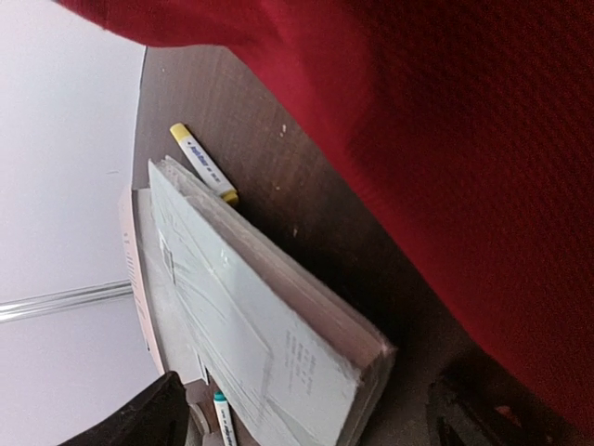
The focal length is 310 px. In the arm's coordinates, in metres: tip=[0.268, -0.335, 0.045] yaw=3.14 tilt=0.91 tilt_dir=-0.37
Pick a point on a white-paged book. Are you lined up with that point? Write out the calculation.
White-paged book: at (300, 364)
Where the gripper would land, going straight down: (311, 393)
Gap right in the picture ≈ -0.004 m
Gap up in the picture ≈ 0.010 m
Picture right, in the arm's axes = (cos(yaw), sin(yaw)) = (cos(3.14), sin(3.14)) = (-1.000, 0.002)
Picture up, in the arm's axes = (-sin(yaw), cos(yaw)) = (-0.002, -1.000)
Move = gap right × picture right + gap up × picture up = -0.004 × (-1.000, 0.002) + 0.010 × (-0.002, -1.000) = (0.004, -0.010) m
New position = tip + move = (0.268, -0.335) + (0.004, -0.010) = (0.272, -0.345) m
Length of the move = √(0.004² + (-0.010)²) = 0.011 m
Lined up (within 0.02 m)? 0.011 < 0.02, so yes
